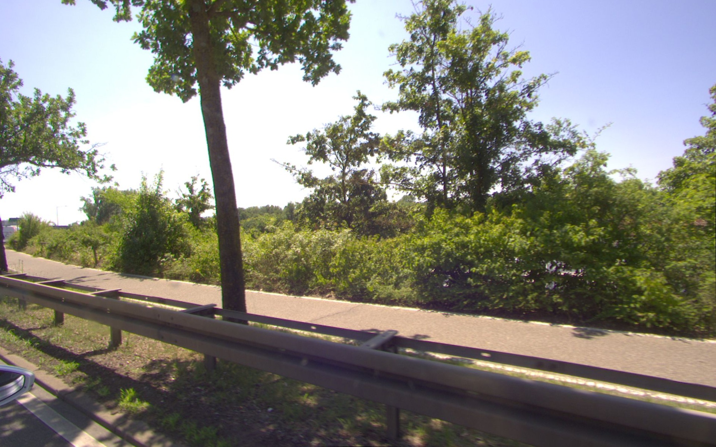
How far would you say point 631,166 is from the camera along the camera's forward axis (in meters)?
6.18

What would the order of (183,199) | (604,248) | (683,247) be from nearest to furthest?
1. (604,248)
2. (683,247)
3. (183,199)

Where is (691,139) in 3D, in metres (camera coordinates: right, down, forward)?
(7.08, -1.85, 7.79)

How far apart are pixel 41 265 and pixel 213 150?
16408 millimetres

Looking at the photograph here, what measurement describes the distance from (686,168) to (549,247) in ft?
15.0

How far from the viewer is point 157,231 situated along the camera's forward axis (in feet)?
39.1

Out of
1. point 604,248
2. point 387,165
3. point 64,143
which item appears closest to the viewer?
point 604,248

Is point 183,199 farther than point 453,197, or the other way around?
point 183,199

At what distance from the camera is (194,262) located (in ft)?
33.4

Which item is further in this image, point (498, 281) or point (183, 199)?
point (183, 199)

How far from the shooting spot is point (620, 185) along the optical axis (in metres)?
5.87

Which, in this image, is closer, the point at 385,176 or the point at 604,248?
the point at 604,248

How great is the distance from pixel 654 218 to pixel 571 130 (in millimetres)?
1910

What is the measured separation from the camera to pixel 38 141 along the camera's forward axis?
450 inches

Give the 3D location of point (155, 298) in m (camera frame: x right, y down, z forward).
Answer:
(-4.22, 1.37, 7.61)

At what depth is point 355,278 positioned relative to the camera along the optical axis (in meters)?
7.11

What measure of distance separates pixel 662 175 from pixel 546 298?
504cm

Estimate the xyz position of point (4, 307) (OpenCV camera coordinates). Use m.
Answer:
(-6.74, 1.41, 6.97)

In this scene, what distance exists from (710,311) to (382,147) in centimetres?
594

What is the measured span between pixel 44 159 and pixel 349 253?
10.1 metres

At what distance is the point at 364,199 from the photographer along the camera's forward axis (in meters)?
16.7

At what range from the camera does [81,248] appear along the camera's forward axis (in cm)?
1476

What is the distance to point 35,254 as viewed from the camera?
68.3ft
